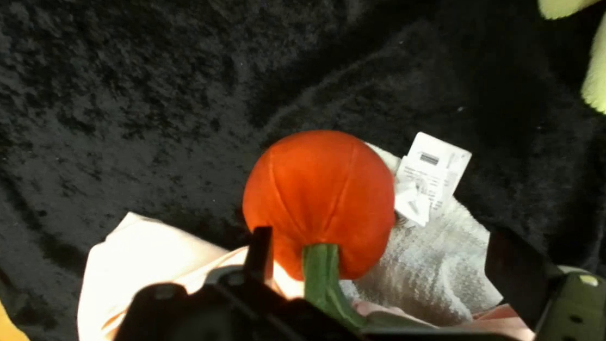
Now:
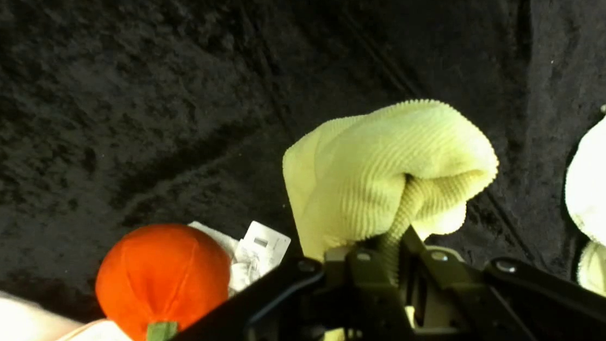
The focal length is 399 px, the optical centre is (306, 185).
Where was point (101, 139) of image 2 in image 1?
[238, 44]
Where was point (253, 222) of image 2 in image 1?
[419, 134]
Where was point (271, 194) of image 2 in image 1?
[443, 94]
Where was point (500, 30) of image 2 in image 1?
out of view
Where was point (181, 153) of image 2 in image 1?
[328, 50]
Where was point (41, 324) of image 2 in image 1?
[194, 251]
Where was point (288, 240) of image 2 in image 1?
[468, 155]
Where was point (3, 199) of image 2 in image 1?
[151, 124]
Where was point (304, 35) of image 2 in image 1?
out of view
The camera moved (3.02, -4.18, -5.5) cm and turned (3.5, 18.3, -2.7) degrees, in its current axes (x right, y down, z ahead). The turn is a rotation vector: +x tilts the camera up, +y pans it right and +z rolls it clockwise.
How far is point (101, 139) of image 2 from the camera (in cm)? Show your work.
Same point in image 1: (238, 44)
Lens distortion: small
Without the rotation = (238, 44) rotated by (-3.5, -18.3, 2.7) degrees = (104, 51)
Shift in y = 51 - 139 = -88 px
Pixels from centre = 51 - 185 = -134 px
Depth = (focal length × move down - pixels from centre × move ahead) / shift = (399 × (-4.18) - (-134) × (-5.5)) / (-88) = (-1667.82 - 737) / (-88) = -2404.82 / (-88) = 27.3 cm
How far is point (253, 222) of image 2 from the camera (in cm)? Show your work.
Same point in image 1: (419, 134)
Lens distortion: small
Without the rotation = (419, 134) rotated by (-3.5, -18.3, 2.7) degrees = (290, 162)
Shift in y = 162 - 222 = -60 px
Pixels from centre = 162 - 185 = -23 px
Depth = (focal length × move down - pixels from centre × move ahead) / shift = (399 × (-4.18) - (-23) × (-5.5)) / (-60) = (-1667.82 - 126.5) / (-60) = -1794.32 / (-60) = 29.9 cm
